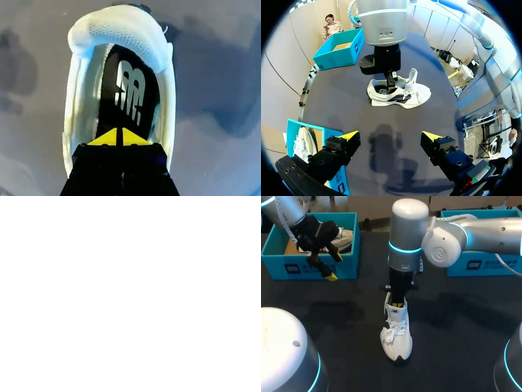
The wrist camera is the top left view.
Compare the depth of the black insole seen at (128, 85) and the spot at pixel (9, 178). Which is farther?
spot at pixel (9, 178)

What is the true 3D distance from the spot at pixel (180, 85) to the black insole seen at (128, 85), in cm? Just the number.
7.4

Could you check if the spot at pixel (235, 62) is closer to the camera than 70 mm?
No

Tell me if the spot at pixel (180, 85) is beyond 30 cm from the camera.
No

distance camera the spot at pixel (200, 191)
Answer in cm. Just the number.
23.5

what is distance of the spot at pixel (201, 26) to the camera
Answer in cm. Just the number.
15.3

